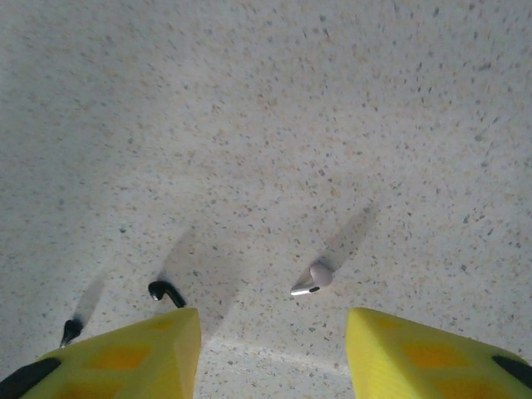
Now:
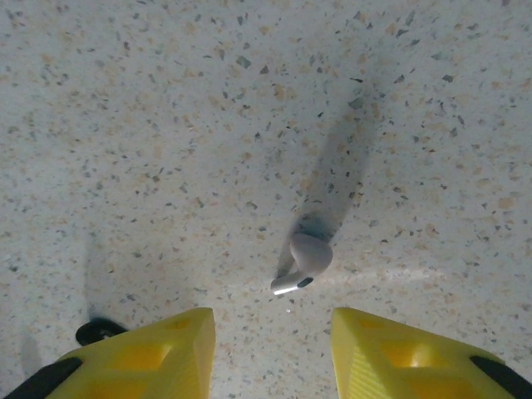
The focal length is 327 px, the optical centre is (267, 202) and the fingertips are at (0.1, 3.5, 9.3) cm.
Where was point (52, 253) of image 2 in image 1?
[158, 229]
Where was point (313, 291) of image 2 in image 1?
[312, 301]
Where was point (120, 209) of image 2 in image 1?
[219, 218]
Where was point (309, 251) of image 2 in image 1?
[322, 273]
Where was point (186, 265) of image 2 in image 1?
[243, 263]
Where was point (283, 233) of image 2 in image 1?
[308, 262]
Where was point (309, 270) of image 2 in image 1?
[319, 283]
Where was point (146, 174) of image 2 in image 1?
[245, 205]
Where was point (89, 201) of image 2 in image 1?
[202, 207]
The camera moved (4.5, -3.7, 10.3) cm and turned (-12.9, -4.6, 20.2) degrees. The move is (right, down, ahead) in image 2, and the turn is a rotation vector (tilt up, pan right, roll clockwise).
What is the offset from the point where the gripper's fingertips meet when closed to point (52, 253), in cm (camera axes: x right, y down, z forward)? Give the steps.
In image 1: (158, 229)
Lens distortion: small
Corrected for the turn = (158, 229) rotated by (12.9, 4.6, -20.2) degrees = (189, 187)
Disparity in x = 189 - 52 = 137 px
Pixels from centre = 189 - 267 = -78 px
Depth = (focal length * move right - pixels from centre * move ahead) / disparity = (327 * 4.5 - (-78) * 10.3) / 137 = (1471.5 - (-803.4)) / 137 = 2274.9 / 137 = 16.6 cm
Right of the camera = (x - centre x) * depth / focal length = (52 - 267) * 16.6 / 327 = -10.9 cm
Down from the camera = (y - centre y) * depth / focal length = (253 - 202) * 16.6 / 327 = 2.6 cm
Offset = (right, down, depth) - fingertips = (-10.9, 2.6, 16.6) - (0.1, 3.5, 9.3) = (-11.0, -0.9, 7.3) cm
Would closing now pinch that exact spot? no
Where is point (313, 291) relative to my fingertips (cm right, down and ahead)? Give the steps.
In image 1: (312, 301)
Lens distortion: small
Corrected for the turn = (312, 301) rotated by (12.9, 4.6, -20.2) degrees = (355, 202)
Disparity in y = 202 - 291 = -89 px
Pixels from centre = 202 - 202 = 0 px
Depth = (focal length * move down - pixels from centre * move ahead) / disparity = (327 * (-3.7) - 0 * 10.3) / (-89) = (-1209.9 - 0) / (-89) = -1209.9 / (-89) = 13.6 cm
Right of the camera = (x - centre x) * depth / focal length = (313 - 267) * 13.6 / 327 = 1.9 cm
Down from the camera = (y - centre y) * depth / focal length = (291 - 202) * 13.6 / 327 = 3.7 cm
Offset = (right, down, depth) - fingertips = (1.9, 3.7, 13.6) - (0.1, 3.5, 9.3) = (1.8, 0.2, 4.3) cm
Would closing now pinch that exact spot? no
